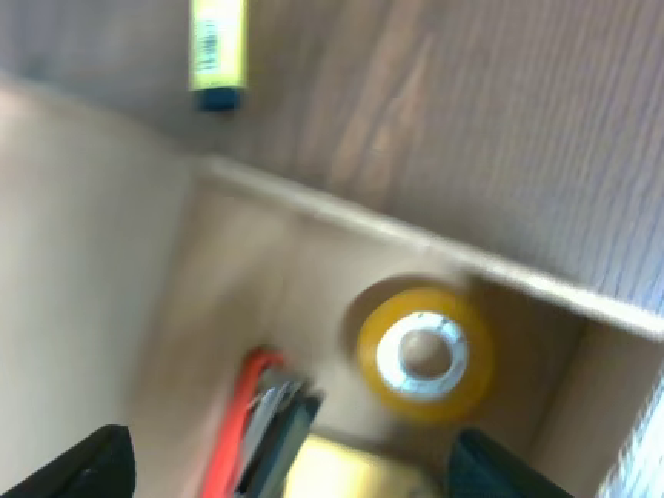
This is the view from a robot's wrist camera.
Is the claw currently positioned left of the box at (86, 258)? Format: JSON Answer: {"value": false}
Judging by the image, which way, down or up, should the barcode at (206, 25) go to reach the box at (86, 258)? Format: JSON Answer: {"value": "down"}
The barcode at (206, 25) is the target. Which way does the box at (86, 258) have to move in the image to reach it, right or left? Format: JSON Answer: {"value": "right"}
